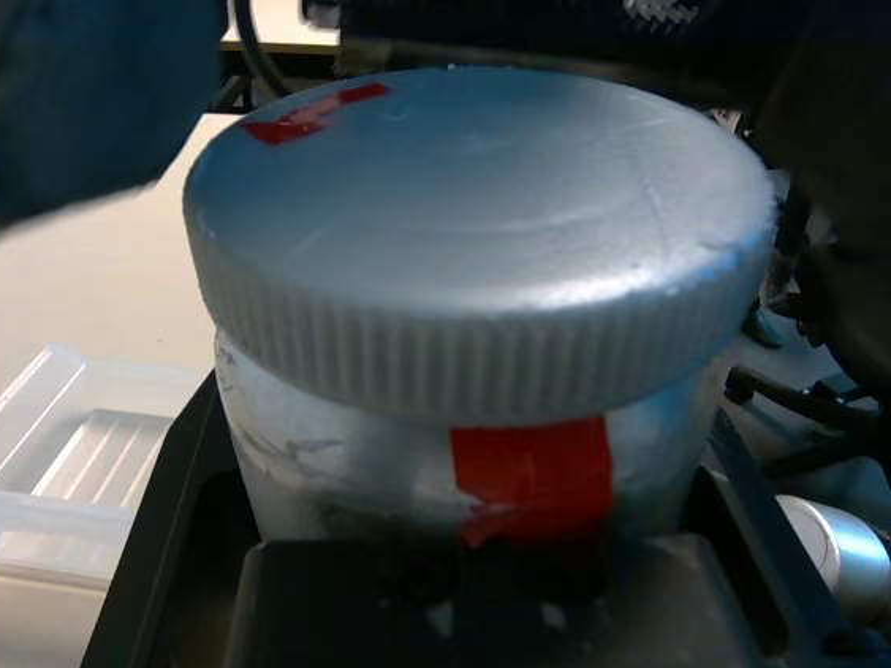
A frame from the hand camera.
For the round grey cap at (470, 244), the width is 5.7 cm.
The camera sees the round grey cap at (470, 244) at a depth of 5.8 cm.
